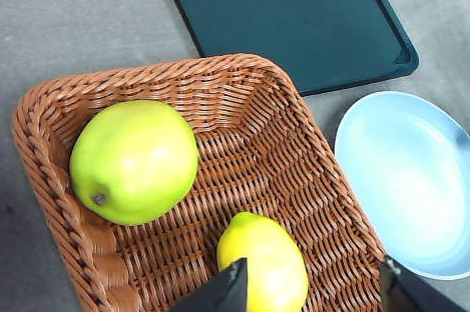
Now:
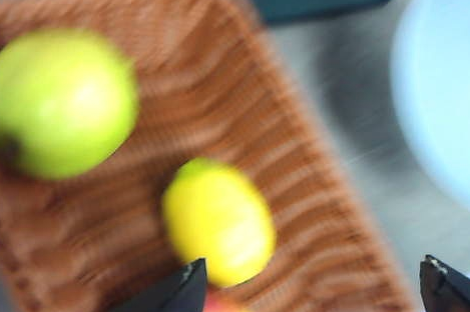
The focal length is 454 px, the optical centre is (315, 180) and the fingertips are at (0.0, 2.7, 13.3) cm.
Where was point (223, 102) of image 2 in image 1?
[270, 159]
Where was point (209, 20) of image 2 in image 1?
[265, 85]
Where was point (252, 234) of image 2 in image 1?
[293, 278]
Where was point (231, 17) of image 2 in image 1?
[284, 83]
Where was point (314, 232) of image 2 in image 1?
[345, 280]
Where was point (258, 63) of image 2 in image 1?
[304, 122]
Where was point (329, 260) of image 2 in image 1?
[358, 308]
